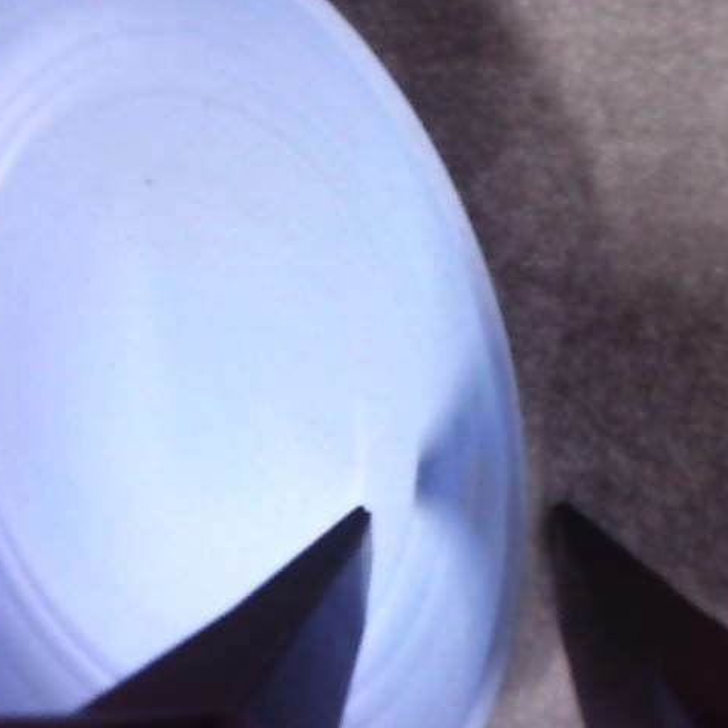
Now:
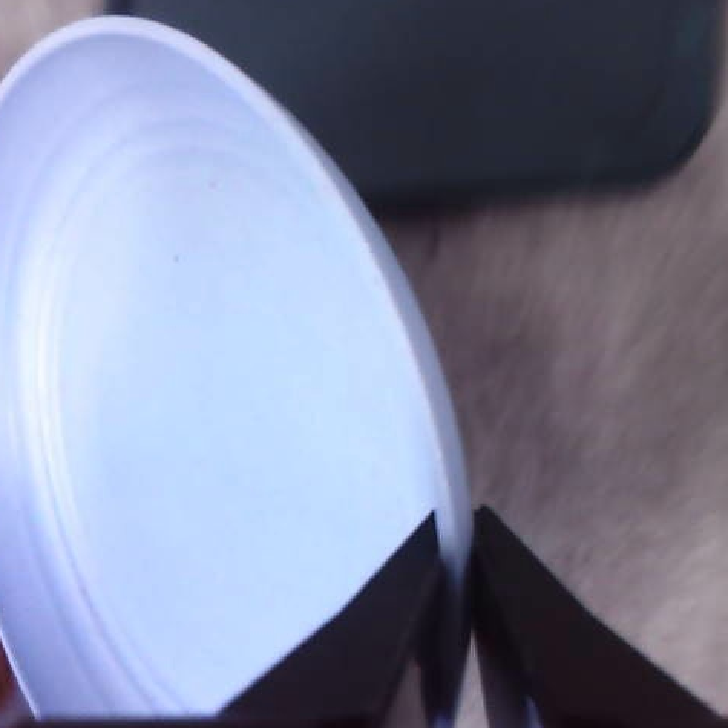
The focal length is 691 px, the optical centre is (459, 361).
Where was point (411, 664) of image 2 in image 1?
on the gripper
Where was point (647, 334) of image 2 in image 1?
out of view
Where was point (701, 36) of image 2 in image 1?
out of view
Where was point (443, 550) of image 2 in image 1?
on the gripper
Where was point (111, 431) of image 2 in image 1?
out of view
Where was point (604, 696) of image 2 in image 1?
on the gripper
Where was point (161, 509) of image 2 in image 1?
out of view
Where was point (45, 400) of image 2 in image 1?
out of view
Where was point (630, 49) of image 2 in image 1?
out of view
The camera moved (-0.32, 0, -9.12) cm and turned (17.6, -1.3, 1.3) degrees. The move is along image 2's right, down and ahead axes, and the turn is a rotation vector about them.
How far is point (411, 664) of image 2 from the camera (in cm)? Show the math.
In image 1: it moves with the camera, so can't triangulate
Estimated depth ≈ 7.5 cm
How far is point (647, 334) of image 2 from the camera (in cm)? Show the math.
In image 1: out of view, so can't triangulate
Estimated depth ≈ 19.6 cm
